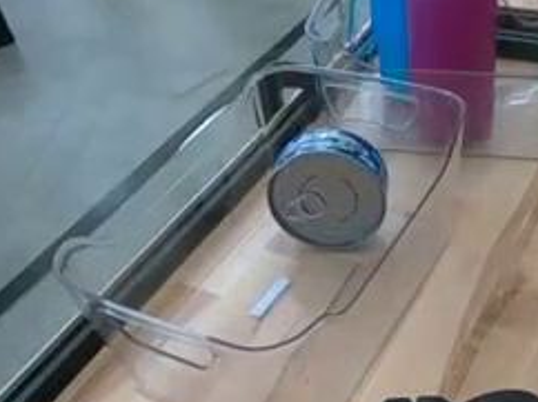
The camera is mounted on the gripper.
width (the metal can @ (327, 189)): 8.4 centimetres
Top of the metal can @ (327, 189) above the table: 8.8 centimetres
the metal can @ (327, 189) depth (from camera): 50.8 centimetres
